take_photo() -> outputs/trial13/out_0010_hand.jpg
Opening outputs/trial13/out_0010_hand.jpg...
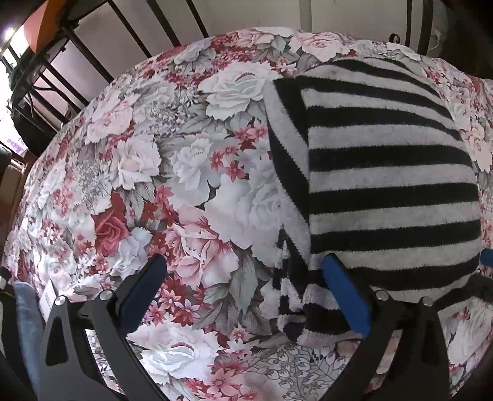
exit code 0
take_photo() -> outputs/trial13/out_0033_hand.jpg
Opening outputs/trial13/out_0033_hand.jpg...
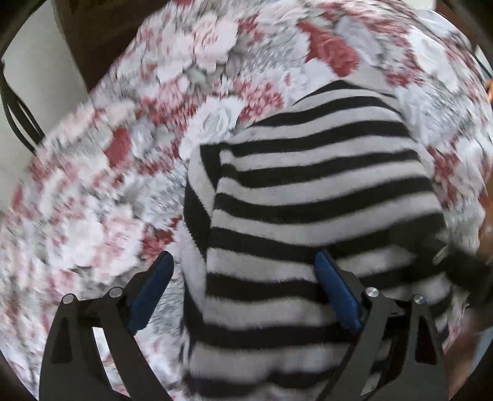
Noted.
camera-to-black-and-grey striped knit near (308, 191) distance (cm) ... 11.4
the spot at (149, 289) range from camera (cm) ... 8.1
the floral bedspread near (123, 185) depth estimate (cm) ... 22.1
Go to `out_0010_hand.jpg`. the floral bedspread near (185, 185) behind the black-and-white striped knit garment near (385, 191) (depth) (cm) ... 7.7
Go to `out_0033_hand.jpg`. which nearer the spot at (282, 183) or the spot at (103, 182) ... spot at (282, 183)
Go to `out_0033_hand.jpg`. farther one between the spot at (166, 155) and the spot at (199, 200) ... spot at (166, 155)
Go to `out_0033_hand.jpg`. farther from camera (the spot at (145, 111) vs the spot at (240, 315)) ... spot at (145, 111)
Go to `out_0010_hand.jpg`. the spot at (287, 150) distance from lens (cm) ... 11.7
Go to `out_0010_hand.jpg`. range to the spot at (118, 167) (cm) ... 18.8
